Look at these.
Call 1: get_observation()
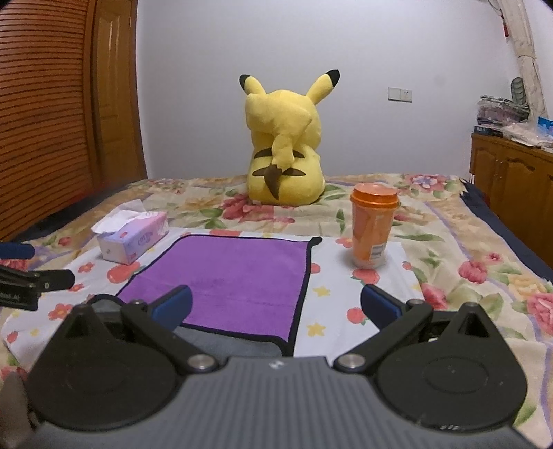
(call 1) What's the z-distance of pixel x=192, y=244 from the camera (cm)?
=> I'd estimate 52 cm.
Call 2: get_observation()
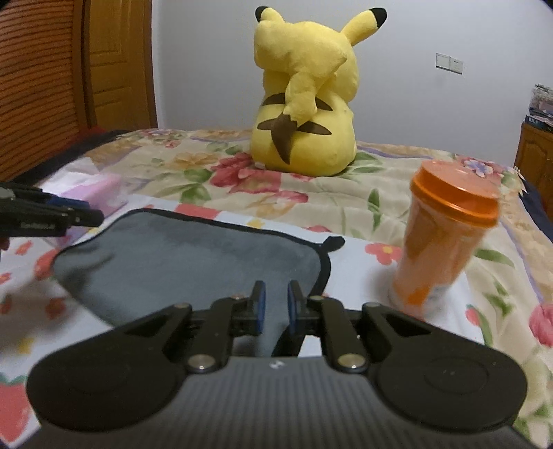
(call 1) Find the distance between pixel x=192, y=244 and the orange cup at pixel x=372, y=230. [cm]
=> It's about 36 cm.
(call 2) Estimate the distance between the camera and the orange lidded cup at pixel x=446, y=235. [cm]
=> It's about 16 cm away.
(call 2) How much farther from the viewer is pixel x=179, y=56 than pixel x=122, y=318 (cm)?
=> That's about 121 cm.
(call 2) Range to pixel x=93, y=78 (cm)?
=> Its depth is about 104 cm.
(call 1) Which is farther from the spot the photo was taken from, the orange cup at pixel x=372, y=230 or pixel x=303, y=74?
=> Pixel x=303, y=74 is farther.
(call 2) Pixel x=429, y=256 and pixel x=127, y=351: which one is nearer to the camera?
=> That's pixel x=127, y=351.
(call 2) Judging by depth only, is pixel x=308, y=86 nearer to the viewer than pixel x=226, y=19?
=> yes
